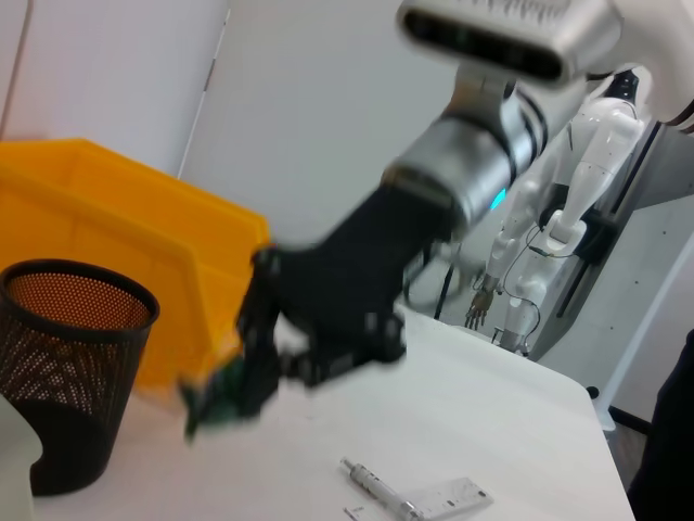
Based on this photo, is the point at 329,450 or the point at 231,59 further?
the point at 231,59

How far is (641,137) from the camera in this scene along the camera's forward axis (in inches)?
77.86

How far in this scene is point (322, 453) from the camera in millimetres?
491

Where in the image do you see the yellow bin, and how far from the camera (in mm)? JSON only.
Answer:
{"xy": [131, 250], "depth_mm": 449}

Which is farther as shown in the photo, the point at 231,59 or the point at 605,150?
the point at 605,150

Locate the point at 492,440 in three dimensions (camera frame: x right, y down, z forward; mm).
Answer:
(141, 163, 613)

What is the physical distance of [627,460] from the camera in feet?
8.630

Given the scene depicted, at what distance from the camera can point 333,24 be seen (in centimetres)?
85.3

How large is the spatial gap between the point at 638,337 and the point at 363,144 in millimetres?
1540

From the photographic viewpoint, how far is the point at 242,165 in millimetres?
920

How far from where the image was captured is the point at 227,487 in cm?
41.7

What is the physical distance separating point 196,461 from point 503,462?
0.929 ft

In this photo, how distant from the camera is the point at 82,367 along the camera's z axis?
0.336m

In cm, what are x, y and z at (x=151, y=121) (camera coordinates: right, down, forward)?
(-22.2, -16.8, 78.6)

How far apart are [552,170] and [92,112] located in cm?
179.4

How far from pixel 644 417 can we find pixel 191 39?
9.141 ft

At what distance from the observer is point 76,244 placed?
459 millimetres

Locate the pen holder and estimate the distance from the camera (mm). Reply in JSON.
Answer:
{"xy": [71, 370], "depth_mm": 335}
